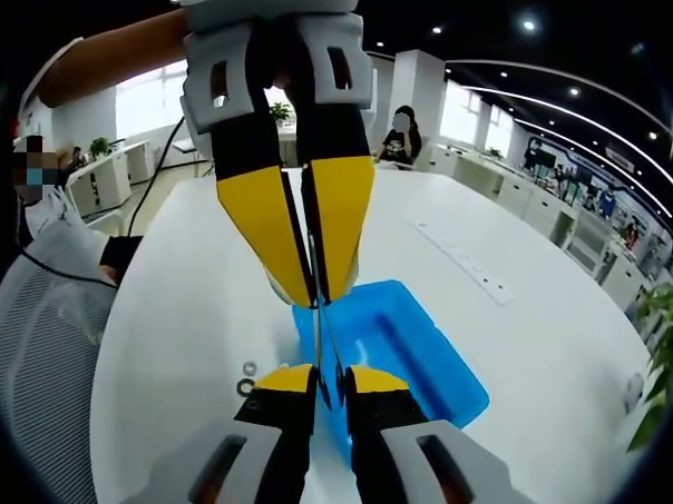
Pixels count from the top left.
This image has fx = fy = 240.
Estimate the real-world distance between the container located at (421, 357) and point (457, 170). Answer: Estimated: 312.5 cm.
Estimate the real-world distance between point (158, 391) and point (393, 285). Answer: Estimated: 27.4 cm.
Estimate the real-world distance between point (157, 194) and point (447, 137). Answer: Estimated: 559.9 cm.
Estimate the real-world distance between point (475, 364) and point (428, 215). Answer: Estimated: 41.8 cm.
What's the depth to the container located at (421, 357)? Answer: 21.1 cm from the camera.
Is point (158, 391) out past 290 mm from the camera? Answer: No.
